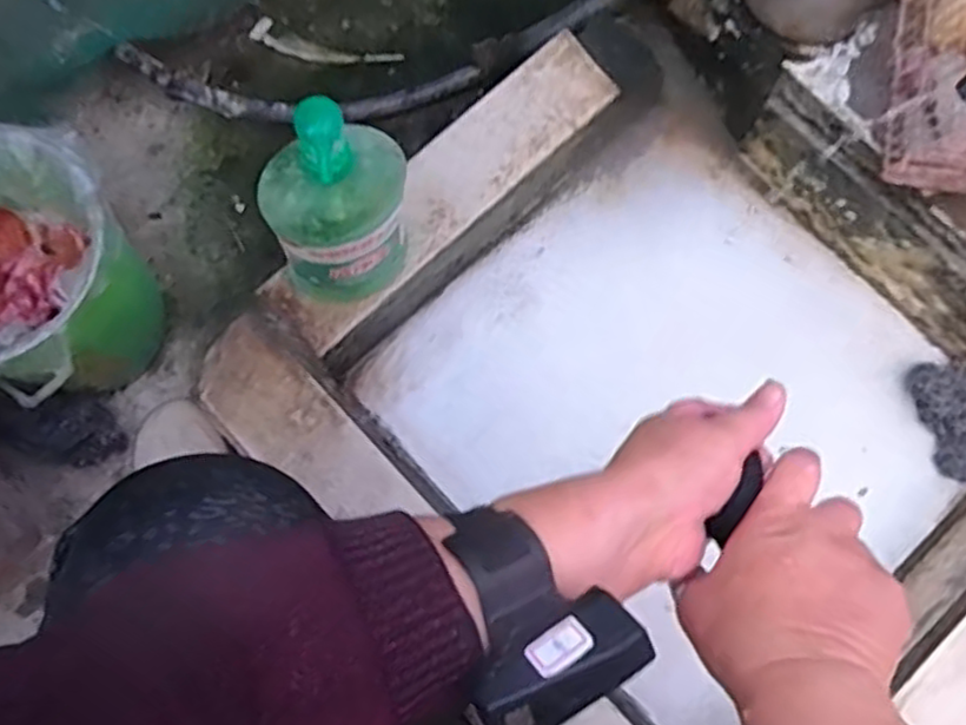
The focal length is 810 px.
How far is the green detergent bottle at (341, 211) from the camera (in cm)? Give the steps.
Endpoints: (330, 98), (330, 302)
Real size ~ 16.7 cm
Size in pixels = 302 - 98 = 204 px
Depth = focal length * real size / size in pixels = 810 * 16.7 / 204 = 66.3 cm
